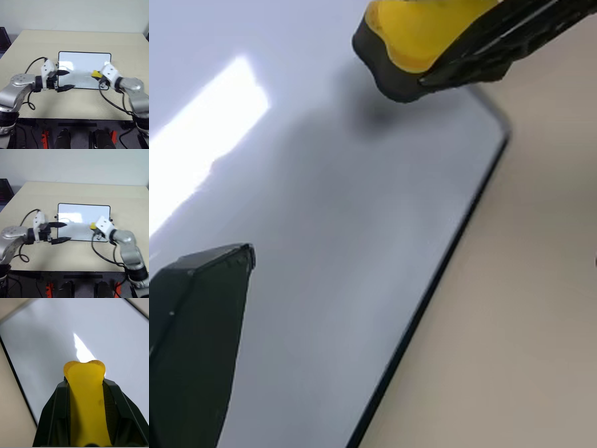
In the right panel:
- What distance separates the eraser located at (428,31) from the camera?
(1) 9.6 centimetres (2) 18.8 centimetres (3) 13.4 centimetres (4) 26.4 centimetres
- 2
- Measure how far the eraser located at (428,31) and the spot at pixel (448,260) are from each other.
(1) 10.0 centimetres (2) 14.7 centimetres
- 1
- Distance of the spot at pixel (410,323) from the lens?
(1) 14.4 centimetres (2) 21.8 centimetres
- 2
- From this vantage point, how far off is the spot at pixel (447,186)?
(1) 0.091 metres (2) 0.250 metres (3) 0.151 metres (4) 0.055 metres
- 2
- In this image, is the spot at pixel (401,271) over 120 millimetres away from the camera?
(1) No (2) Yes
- 2
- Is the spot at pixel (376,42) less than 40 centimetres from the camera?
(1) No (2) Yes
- 2
